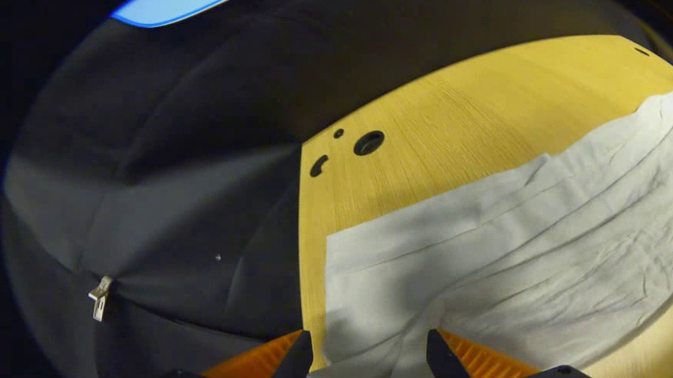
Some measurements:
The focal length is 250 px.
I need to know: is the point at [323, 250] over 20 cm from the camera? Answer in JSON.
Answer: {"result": true}
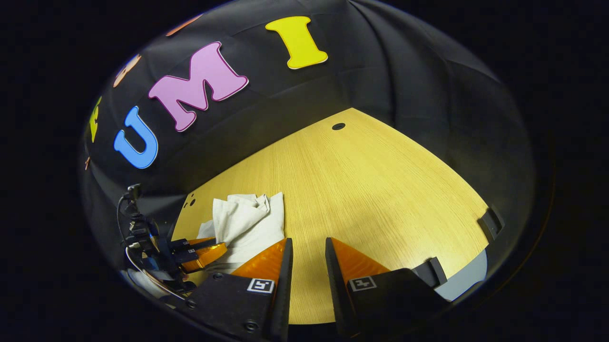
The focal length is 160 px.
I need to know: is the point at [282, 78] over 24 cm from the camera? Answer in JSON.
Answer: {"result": true}
